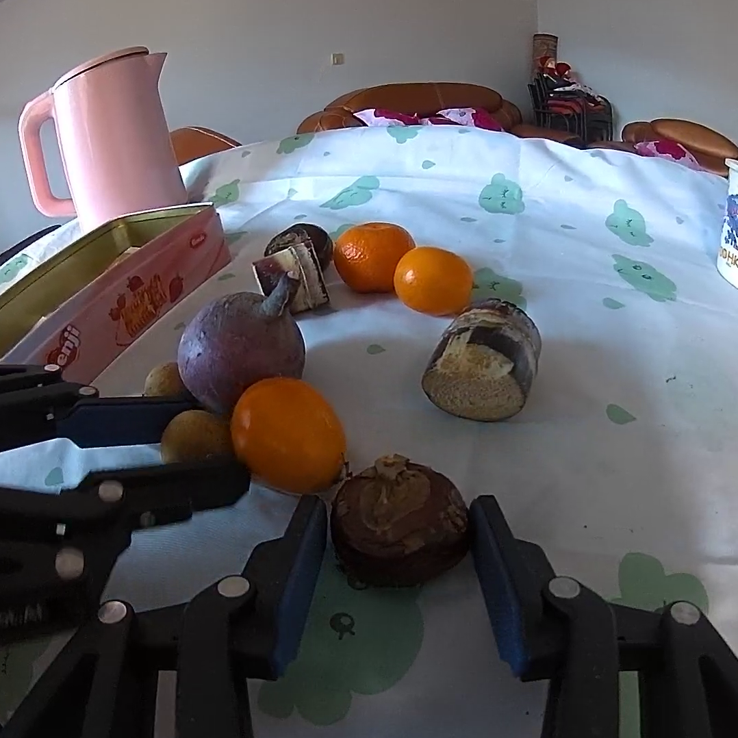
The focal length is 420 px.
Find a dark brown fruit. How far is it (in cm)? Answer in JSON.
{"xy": [398, 524], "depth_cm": 10.4}
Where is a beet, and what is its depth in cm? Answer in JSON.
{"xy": [243, 339], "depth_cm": 13.9}
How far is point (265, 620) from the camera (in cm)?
7.0
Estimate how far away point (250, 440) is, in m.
0.123
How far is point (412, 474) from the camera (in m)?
0.114
